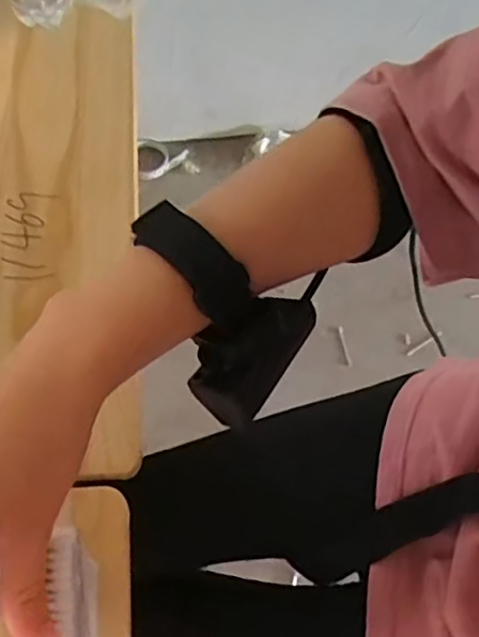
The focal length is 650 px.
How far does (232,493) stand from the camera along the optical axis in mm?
588

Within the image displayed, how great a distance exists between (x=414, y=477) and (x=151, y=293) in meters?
0.27

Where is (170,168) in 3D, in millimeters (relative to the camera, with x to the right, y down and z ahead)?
(-162, -341, 1492)

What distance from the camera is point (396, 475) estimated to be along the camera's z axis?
1.530ft

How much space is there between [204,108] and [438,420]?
1.12 metres

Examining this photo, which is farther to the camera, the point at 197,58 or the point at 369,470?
the point at 197,58

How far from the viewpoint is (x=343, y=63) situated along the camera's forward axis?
4.525ft

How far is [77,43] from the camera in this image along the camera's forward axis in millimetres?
746

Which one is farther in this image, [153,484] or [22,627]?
[153,484]

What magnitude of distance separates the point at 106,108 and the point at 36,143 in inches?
3.42

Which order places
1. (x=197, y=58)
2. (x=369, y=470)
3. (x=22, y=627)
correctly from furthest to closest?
(x=197, y=58)
(x=369, y=470)
(x=22, y=627)

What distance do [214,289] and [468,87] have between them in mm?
140

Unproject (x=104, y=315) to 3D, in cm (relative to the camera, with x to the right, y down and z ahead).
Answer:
(-6.0, -0.1, 28.2)

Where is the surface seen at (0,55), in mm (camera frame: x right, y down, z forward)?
(-261, -285, 698)

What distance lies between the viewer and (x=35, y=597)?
9.93 inches

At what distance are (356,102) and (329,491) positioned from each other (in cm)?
36.1

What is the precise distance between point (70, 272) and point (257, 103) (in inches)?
38.36

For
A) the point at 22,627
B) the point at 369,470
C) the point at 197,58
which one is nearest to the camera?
the point at 22,627

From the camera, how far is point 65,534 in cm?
28.1

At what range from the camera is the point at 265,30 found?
3.972 feet

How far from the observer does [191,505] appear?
591 mm

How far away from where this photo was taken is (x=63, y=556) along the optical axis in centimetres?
27.7
